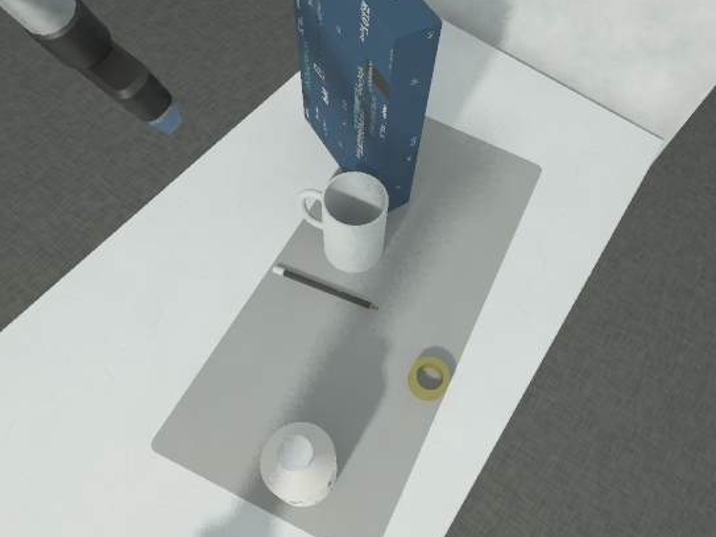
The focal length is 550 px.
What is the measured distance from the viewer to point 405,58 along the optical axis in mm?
510

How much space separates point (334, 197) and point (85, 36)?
0.311m

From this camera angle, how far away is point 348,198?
0.693 m

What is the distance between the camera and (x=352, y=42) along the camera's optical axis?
0.560 meters

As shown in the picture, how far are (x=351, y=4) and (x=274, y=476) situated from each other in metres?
0.442

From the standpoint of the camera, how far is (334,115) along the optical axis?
2.329 feet

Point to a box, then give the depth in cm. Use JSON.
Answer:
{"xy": [360, 48], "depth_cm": 54.9}

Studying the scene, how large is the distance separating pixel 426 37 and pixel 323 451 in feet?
1.289

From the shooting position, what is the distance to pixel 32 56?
6.267 feet

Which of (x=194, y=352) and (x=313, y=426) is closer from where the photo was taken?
(x=313, y=426)

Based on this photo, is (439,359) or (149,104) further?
(439,359)

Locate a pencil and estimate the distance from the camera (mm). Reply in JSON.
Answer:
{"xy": [323, 288], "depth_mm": 698}

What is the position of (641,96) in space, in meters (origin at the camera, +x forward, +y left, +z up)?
(0.825, -0.452, 0.274)

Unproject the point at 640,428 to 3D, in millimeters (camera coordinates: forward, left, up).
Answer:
(1400, -751, -425)

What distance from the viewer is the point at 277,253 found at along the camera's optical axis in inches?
28.72

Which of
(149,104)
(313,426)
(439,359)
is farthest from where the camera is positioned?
(439,359)

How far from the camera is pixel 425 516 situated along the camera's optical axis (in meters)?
0.593

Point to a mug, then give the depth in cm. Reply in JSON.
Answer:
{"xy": [350, 207], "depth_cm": 71.3}

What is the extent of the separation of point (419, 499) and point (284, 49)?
5.702 ft

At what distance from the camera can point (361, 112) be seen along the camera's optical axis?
24.58 inches
